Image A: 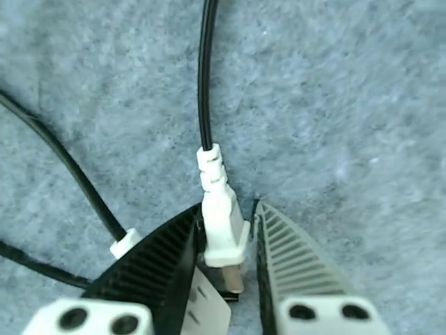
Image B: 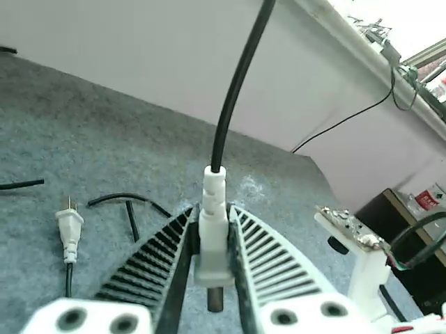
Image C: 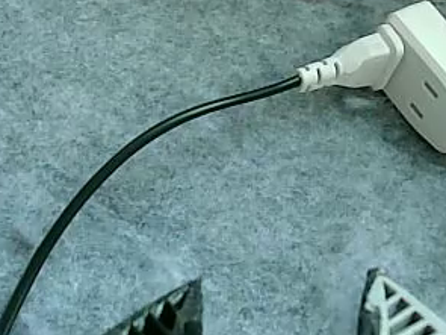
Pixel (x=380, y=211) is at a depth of 22.6 cm.
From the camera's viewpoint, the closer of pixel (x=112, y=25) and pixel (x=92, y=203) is pixel (x=92, y=203).
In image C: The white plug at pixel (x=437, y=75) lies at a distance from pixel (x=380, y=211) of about 4.9 cm.
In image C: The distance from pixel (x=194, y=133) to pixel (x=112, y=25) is 5.3 cm.
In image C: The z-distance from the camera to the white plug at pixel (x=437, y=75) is 22.6 cm.
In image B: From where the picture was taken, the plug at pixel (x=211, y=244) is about 11.5 cm away.
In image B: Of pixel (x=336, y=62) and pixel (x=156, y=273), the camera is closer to pixel (x=156, y=273).
